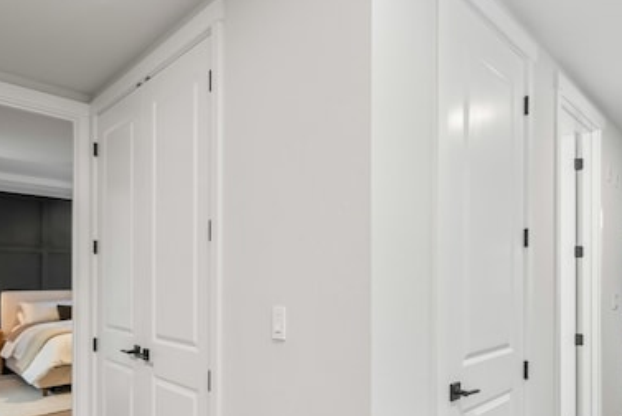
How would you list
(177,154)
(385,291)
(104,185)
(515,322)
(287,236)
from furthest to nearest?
(104,185)
(177,154)
(515,322)
(287,236)
(385,291)

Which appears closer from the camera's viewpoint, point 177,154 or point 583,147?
point 177,154

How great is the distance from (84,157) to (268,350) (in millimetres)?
2234

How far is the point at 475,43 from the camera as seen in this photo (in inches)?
76.2

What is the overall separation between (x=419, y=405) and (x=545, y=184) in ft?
4.79

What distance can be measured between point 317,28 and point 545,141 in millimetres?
1458

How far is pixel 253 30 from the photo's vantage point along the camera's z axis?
1942mm

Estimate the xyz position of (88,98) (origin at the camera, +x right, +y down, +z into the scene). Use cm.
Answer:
(-144, -70, 337)

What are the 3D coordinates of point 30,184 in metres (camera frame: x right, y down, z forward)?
(-3.59, -0.26, 6.57)

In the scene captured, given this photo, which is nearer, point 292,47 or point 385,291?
point 385,291

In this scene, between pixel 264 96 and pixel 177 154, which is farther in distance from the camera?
pixel 177 154

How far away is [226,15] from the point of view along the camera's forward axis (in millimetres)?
2111

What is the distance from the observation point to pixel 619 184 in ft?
11.9

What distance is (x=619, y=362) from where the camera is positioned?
3.39m

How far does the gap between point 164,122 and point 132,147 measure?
406 millimetres

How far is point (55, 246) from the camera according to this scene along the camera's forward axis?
7.27 m

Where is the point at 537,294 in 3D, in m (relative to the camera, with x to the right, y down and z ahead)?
(1.12, 0.43, 2.21)

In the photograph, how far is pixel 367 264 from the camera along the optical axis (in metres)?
1.37

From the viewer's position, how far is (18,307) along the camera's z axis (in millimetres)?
6397

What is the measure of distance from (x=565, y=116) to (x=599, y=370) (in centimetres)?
172

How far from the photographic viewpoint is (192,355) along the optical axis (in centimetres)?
215

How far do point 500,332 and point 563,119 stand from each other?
1.77 m

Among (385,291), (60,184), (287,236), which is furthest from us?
(60,184)
